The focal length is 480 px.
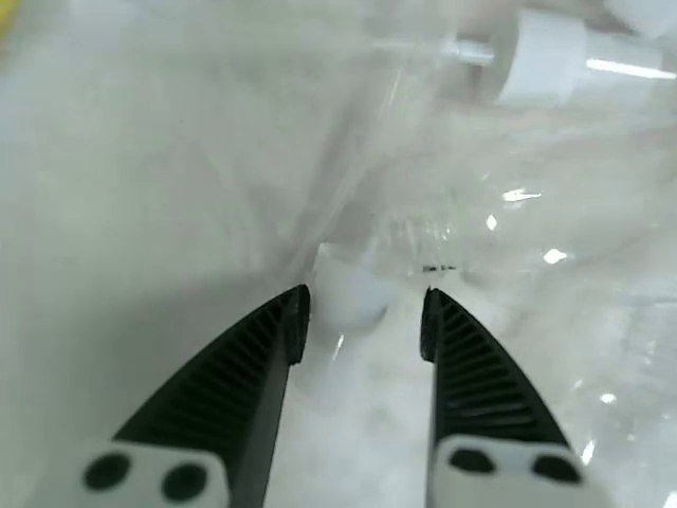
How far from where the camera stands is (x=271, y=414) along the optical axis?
0.106m

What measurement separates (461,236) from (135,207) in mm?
103

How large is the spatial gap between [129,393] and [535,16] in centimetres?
16.8

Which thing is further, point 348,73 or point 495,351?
point 348,73

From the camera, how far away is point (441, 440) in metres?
0.083

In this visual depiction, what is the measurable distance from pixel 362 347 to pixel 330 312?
0.63 inches

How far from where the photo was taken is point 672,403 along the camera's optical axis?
0.142 meters

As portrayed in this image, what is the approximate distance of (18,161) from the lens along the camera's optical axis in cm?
16.0

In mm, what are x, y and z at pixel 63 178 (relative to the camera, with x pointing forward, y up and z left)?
(158, 22, 88)

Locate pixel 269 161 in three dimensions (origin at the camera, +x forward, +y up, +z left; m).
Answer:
(0.150, 0.026, 0.020)

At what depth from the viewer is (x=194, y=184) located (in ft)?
0.501

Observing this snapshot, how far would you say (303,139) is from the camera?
14.8cm

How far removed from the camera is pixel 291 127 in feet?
0.486

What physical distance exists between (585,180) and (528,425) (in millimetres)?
85

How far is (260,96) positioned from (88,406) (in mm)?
116

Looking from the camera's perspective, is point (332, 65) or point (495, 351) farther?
point (332, 65)

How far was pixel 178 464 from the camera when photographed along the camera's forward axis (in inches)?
2.92

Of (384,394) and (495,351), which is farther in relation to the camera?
(384,394)

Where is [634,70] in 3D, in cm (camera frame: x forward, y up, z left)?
(13.2, 4.8, -8.3)

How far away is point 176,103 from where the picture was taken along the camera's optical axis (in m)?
0.152

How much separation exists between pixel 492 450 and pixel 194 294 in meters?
0.106
